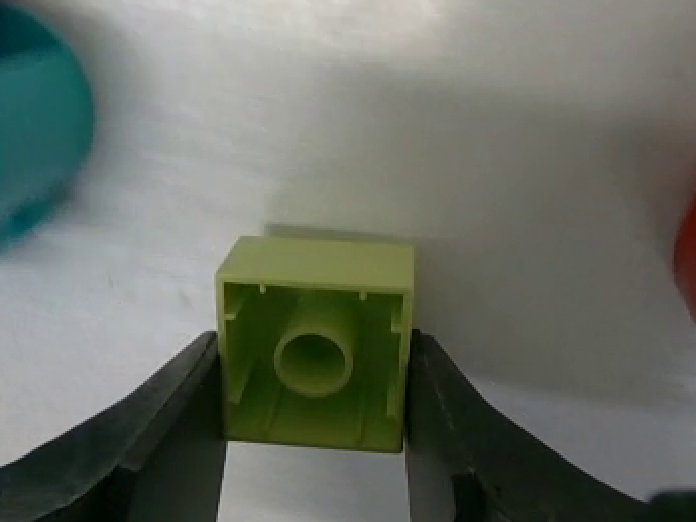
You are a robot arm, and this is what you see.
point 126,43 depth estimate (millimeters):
137
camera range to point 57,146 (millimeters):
135
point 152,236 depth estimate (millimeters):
150
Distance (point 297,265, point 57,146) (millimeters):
47
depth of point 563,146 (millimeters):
130
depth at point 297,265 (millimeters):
127
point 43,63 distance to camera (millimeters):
132
